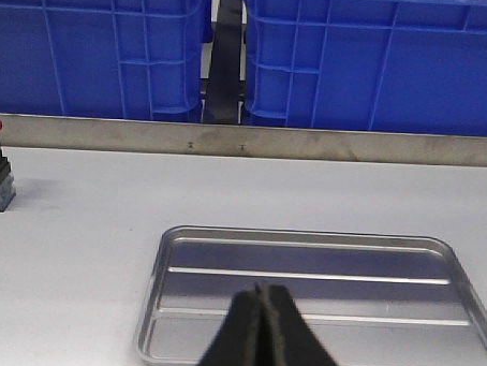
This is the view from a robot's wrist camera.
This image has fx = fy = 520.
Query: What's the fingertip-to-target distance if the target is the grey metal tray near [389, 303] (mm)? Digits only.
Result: 277
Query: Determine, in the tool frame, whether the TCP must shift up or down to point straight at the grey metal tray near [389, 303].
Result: down
